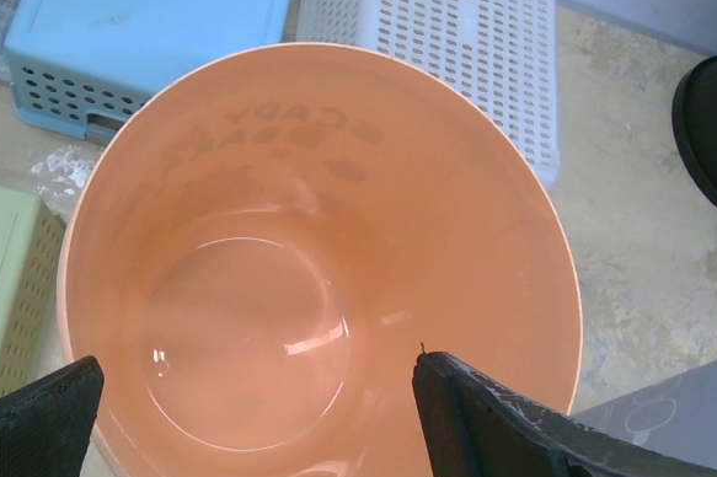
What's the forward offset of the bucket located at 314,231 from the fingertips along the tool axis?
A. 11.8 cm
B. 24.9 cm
B
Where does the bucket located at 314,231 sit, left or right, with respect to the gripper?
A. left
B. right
B
